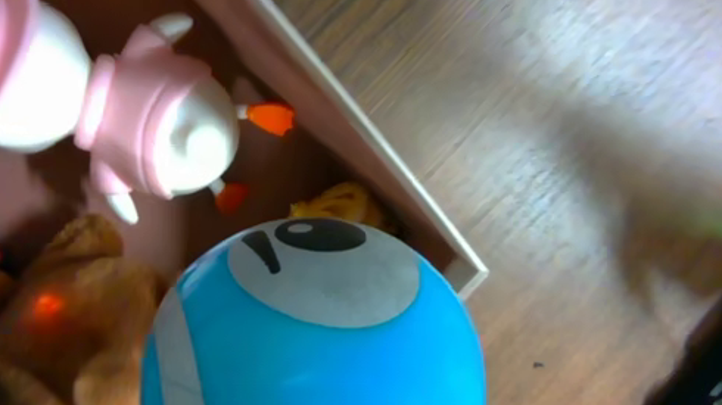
[request] Compute the depth of the surface at x=55, y=242 in camera coordinates. Measure in m.
[reply] 0.181 metres
[request] Given 0.7 metres, is the surface at x=653, y=22 nearer the camera than that? Reply YES or NO.
[reply] YES
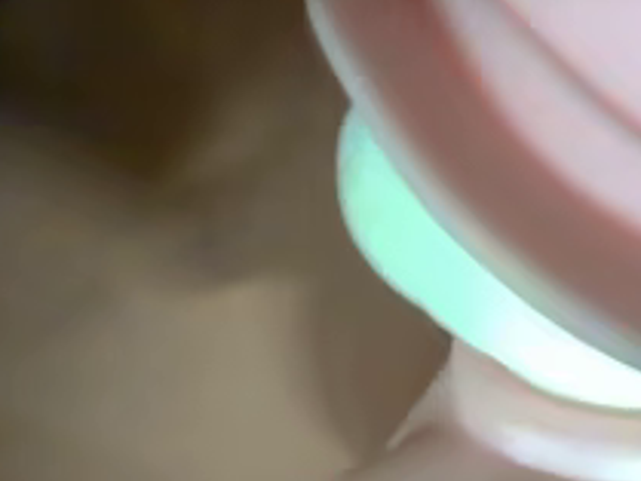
[request] Compute the depth of the surface at x=210, y=194 in camera coordinates. Measure in m.
[reply] 0.124 metres
[request] Given 0.2 metres, is the surface at x=154, y=124 nearer the camera than that? Reply YES or NO.
[reply] YES
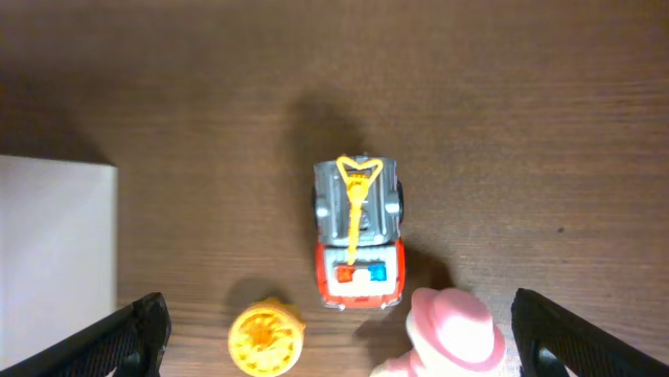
[request] Compute the depth of the surface at x=96, y=143 in camera coordinates. Measure in m.
[reply] 0.275 metres
[request] Given 0.1 metres, is the surface at x=30, y=245 nearer the camera than that? Reply YES or NO.
[reply] NO
